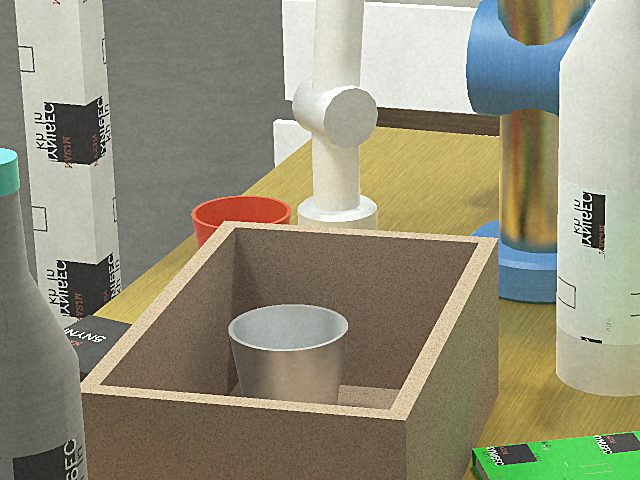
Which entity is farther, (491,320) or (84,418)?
(491,320)

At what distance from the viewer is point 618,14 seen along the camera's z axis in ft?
4.51

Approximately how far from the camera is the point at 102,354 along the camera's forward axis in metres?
1.48

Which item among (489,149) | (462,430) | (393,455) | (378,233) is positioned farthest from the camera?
(489,149)

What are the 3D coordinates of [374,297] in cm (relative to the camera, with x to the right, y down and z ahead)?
(3.9, 4.1, 144.4)

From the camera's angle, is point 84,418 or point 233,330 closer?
point 84,418

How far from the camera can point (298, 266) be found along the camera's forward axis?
145.1cm

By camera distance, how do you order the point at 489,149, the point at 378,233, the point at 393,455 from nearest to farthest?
the point at 393,455, the point at 378,233, the point at 489,149

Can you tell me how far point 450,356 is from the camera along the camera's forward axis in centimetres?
126.7

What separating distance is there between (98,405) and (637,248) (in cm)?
42.2

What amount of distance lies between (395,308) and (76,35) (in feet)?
5.11

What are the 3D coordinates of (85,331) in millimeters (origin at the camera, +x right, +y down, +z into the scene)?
(-175, 68, 1517)

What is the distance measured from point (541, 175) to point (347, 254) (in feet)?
0.77

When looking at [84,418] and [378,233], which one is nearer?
[84,418]

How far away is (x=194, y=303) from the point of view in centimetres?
137.2

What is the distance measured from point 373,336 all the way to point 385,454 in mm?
303

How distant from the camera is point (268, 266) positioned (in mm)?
1457

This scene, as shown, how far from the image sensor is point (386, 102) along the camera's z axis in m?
2.45

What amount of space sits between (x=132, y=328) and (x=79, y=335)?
0.772 feet

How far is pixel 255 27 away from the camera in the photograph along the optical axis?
516.5 cm

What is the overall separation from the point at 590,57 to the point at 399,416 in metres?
0.35

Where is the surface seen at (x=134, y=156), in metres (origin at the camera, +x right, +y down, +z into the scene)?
(-0.383, -0.172, 4.193)

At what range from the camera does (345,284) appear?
4.745 feet
